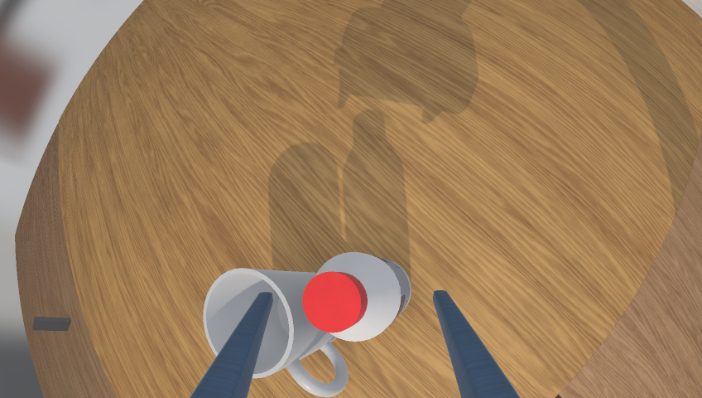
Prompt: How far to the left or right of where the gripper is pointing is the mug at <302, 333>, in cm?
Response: Left 3.0 centimeters.

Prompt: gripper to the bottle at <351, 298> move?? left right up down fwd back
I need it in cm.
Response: Left 0.1 centimeters, down 0.5 centimeters and forward 0.6 centimeters.

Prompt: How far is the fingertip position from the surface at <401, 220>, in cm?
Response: 14.3 centimeters.

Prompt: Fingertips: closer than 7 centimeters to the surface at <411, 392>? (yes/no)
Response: No.

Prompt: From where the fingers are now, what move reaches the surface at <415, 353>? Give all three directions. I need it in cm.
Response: Right 5.5 centimeters, down 11.8 centimeters and forward 6.3 centimeters.

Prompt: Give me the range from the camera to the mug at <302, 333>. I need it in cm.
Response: 16.9 centimeters.

